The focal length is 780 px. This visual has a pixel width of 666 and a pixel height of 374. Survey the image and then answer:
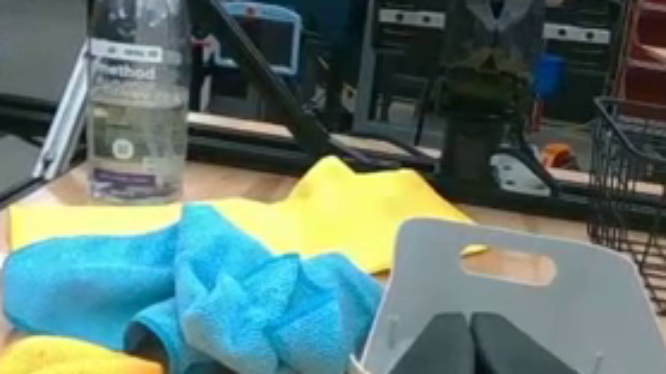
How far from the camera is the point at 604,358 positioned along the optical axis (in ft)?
1.429

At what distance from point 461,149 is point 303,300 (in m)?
0.372

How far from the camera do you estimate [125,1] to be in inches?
24.20

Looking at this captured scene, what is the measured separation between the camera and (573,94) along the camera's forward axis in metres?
4.557

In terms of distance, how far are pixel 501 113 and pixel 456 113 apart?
0.043 m

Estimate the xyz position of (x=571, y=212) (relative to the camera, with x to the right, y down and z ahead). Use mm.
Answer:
(232, 24, 733)

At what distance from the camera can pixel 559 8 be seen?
602 millimetres

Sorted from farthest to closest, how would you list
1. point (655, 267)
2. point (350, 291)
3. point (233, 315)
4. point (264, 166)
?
point (264, 166)
point (655, 267)
point (350, 291)
point (233, 315)

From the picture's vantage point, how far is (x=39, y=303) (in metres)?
0.445

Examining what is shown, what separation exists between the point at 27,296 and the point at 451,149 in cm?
42.4

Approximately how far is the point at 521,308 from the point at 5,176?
3.017m

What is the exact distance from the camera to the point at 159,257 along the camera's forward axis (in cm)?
49.7

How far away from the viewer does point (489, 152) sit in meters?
0.737

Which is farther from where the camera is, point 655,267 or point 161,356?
point 655,267

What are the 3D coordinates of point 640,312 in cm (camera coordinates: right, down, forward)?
(16.3, 6.6, 39.4)

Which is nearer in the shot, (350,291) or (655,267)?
(350,291)

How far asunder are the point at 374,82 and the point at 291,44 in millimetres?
429

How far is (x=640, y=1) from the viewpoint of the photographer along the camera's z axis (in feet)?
13.407

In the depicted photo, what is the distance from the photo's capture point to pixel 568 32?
1.968ft

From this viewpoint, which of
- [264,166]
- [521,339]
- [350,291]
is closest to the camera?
[521,339]

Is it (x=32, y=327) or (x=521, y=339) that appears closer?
(x=521, y=339)

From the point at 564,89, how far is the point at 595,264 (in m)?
4.357

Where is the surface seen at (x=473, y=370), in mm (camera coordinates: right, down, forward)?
(15, 20, 83)
